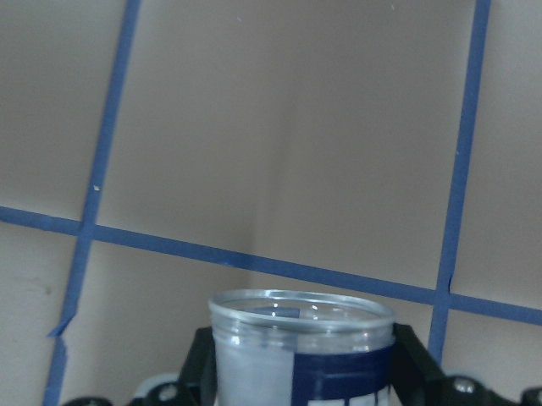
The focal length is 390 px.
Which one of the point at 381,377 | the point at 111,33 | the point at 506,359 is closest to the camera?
the point at 381,377

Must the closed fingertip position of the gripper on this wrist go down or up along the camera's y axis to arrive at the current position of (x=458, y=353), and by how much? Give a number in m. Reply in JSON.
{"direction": "down", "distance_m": 0.038}

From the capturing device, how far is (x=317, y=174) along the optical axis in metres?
0.26

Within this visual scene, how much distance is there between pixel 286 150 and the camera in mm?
261

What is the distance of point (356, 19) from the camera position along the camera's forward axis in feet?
0.88

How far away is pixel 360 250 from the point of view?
255mm

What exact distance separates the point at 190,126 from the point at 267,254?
0.10 m

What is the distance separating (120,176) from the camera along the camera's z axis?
0.26 meters

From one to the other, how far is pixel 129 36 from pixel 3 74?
0.09m

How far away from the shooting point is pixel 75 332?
0.25 metres

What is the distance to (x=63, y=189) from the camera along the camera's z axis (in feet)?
0.85

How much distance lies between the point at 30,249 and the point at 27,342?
59mm

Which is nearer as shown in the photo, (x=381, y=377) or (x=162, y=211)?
(x=381, y=377)

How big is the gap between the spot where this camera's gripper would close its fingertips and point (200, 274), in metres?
0.11

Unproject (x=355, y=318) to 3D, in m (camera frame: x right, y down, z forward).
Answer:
(0.040, 0.056, 0.190)

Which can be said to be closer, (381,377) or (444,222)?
(381,377)

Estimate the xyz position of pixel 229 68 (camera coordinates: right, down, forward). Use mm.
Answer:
(-30, -91, 266)

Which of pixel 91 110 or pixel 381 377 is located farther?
pixel 91 110

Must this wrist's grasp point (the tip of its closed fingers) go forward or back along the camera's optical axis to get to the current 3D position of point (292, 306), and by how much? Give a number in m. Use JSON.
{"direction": "forward", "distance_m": 0.026}

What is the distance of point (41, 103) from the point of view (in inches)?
10.43

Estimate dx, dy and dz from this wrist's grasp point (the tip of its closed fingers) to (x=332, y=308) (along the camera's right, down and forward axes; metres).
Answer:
(0.017, -0.006, 0.033)

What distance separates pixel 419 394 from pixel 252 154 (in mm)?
178

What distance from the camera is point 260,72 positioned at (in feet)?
0.87

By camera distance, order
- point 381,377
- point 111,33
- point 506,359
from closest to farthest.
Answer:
point 381,377 → point 506,359 → point 111,33

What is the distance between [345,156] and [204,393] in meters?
0.18

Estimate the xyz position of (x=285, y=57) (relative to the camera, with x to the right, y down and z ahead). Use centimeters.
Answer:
(0.9, -9.8, 26.7)

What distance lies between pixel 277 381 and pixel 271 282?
12.9 centimetres
